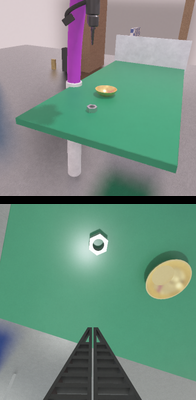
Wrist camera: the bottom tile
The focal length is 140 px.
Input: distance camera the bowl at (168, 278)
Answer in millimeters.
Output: That's 386 mm.
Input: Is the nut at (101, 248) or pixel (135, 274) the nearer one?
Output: The nut at (101, 248) sits closer.
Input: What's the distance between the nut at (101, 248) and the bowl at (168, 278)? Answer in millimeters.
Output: approx 200 mm
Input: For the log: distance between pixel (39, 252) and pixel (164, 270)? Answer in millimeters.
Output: Just about 311 mm.
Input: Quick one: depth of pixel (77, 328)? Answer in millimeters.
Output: 481 mm or so.
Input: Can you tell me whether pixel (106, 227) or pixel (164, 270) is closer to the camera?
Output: Should be pixel (106, 227).
